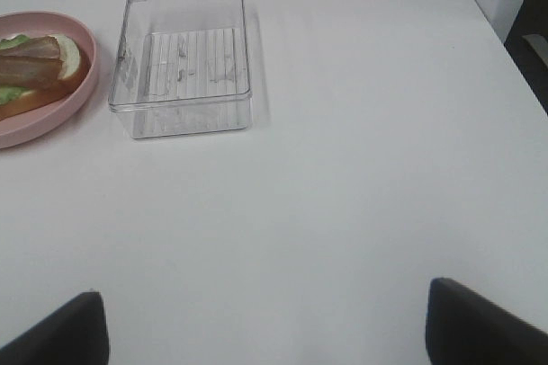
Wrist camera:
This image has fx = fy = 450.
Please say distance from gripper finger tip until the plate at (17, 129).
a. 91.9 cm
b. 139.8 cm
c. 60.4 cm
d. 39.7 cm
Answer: d
